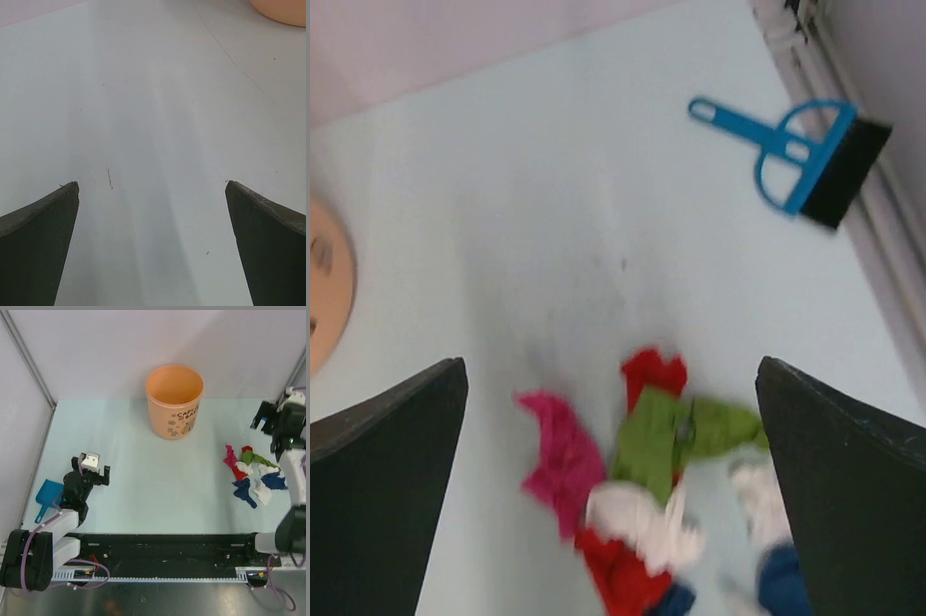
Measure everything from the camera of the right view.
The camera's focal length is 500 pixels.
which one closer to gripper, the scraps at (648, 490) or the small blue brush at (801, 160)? The scraps.
